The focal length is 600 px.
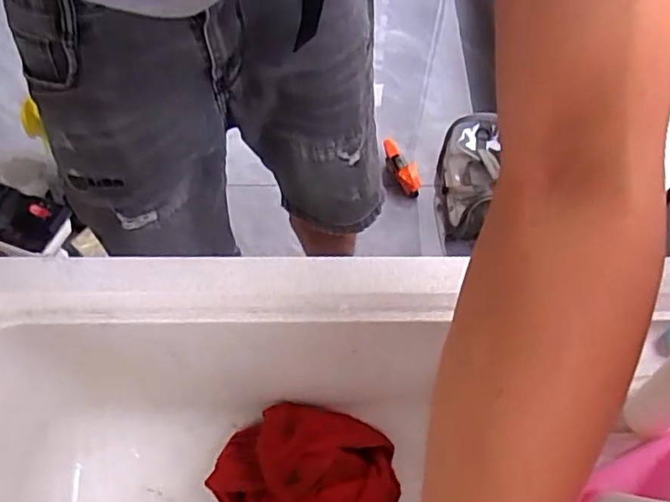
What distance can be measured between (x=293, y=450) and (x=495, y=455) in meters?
0.282

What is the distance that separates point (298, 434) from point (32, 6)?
17.78 inches

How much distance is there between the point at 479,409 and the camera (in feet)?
0.803

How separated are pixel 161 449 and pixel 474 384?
386 millimetres

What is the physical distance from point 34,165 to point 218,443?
101.4 centimetres

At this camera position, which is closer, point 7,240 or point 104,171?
point 104,171

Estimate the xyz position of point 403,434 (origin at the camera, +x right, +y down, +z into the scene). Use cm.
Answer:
(6.3, 16.8, 53.5)

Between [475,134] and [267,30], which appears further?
[475,134]

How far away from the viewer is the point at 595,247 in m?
0.228

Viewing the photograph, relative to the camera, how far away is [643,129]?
0.226 m

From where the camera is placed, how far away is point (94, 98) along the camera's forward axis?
0.611 meters

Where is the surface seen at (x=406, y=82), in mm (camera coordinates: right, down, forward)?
(262, -607, 2249)

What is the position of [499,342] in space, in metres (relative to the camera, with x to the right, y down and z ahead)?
(0.067, 0.038, 0.243)

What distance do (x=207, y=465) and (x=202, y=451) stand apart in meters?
0.014

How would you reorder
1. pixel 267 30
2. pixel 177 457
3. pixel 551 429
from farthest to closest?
pixel 267 30 → pixel 177 457 → pixel 551 429

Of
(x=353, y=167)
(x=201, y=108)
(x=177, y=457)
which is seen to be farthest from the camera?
(x=353, y=167)

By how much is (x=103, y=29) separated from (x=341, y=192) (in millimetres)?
385

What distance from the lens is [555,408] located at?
223 millimetres

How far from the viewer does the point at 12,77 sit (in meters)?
1.679

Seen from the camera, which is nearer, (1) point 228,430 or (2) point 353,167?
(1) point 228,430

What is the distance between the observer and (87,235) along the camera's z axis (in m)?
1.342

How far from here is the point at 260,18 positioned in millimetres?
624

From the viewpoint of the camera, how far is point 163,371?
1.758 feet
